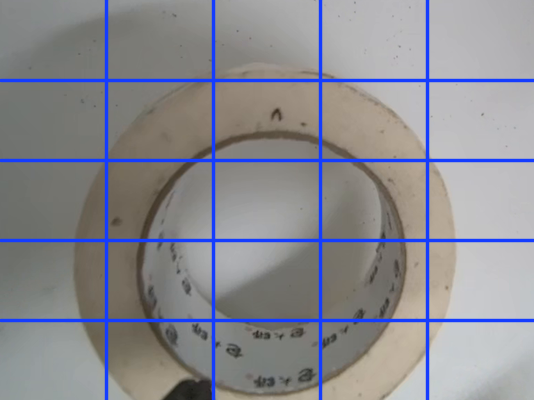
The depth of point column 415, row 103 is 7.8 in.
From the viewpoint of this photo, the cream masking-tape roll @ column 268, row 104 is 5.0 in away.
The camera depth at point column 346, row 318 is 6.3 in.
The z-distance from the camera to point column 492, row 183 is 7.8 in.
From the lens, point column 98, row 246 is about 5.3 in away.
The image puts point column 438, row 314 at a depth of 5.4 in.
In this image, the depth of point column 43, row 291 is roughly 7.5 in.
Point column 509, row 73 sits 8.0 in from the camera.
